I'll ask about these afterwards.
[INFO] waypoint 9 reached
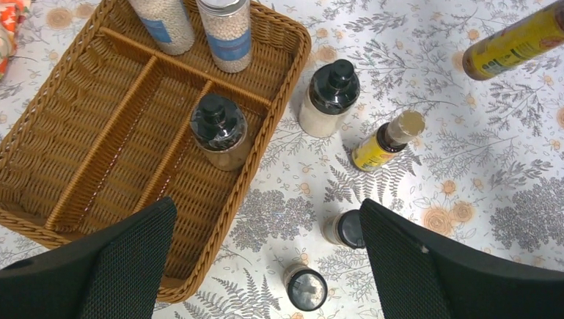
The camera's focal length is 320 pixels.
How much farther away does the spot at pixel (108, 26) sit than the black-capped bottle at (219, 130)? Around 4.4 in, I think.
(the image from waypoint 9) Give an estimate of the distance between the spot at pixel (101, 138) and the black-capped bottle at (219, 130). Somewhere around 6.5 in.
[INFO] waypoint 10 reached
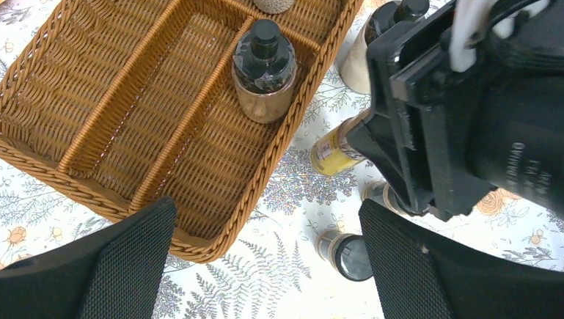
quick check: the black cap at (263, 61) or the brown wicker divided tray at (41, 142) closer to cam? Pretty sure it's the black cap.
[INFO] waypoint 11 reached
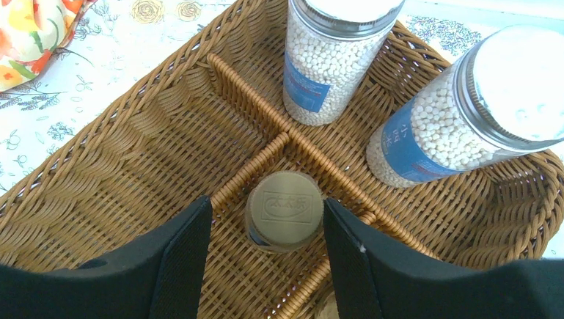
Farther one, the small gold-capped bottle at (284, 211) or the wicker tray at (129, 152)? It would be the wicker tray.
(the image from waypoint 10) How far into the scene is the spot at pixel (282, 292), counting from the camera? I'd estimate 14.6 in.
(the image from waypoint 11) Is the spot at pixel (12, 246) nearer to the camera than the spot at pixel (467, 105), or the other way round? The spot at pixel (467, 105) is nearer.
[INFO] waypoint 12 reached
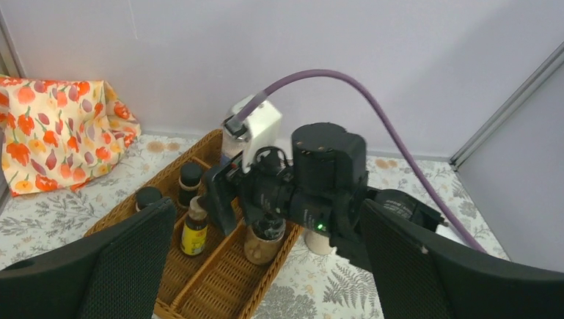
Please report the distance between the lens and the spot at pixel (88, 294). Around 3.0 in.
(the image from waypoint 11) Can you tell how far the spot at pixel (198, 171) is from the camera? Roughly 10.8 in from the viewpoint.
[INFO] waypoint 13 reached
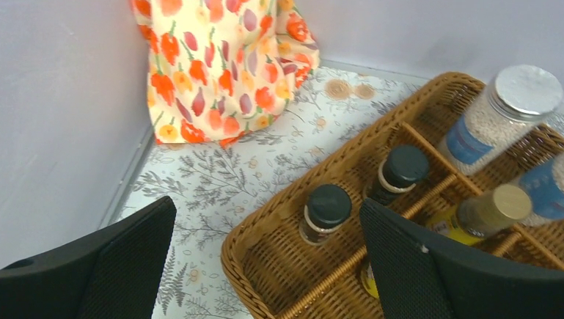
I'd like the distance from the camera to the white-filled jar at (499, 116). Close to 12.0 in.
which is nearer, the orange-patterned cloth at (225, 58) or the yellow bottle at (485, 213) The yellow bottle is the nearer one.
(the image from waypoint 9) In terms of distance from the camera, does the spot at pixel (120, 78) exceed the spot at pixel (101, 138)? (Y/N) Y.
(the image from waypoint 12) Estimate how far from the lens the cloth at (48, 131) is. That's 21.9 in.
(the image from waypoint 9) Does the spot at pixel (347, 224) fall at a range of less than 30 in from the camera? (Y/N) Y.
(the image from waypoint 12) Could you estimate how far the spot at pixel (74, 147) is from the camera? 22.8 in.
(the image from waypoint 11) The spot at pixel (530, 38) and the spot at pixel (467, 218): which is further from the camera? The spot at pixel (467, 218), it's more distant.
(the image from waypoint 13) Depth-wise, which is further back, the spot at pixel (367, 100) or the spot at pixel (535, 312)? The spot at pixel (367, 100), I'd say.
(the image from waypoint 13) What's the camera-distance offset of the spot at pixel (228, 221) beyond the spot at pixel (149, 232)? About 11.3 in.
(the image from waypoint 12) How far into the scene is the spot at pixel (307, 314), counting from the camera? Looks like 22.3 in.
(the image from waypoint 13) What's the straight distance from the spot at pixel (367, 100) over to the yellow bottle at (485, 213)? Around 10.4 in, point to point.
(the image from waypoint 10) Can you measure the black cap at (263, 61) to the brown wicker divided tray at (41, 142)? Close to 11.5 in.
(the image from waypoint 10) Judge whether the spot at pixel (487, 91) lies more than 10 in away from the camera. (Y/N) N.
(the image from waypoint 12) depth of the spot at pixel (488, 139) The spot at pixel (488, 139) sits about 37.7 in away.
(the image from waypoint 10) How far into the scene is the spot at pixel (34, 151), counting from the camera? It's about 14.1 in away.
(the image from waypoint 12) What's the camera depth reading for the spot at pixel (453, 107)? About 34.5 in.
